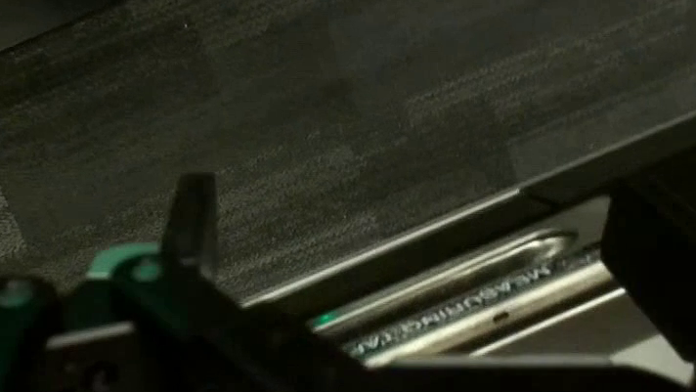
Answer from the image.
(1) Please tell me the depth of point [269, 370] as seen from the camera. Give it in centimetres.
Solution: From the viewpoint of this photo, point [269, 370] is 8.5 centimetres away.
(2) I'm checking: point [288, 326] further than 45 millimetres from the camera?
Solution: yes
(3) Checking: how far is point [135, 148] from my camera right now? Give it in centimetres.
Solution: In camera coordinates, point [135, 148] has a depth of 108.8 centimetres.
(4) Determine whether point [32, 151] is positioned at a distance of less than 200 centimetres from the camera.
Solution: yes
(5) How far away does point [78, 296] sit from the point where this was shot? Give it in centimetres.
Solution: From the viewpoint of this photo, point [78, 296] is 11.4 centimetres away.
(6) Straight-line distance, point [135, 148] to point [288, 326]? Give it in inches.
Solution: The real-world distance between point [135, 148] and point [288, 326] is approximately 41.3 inches.
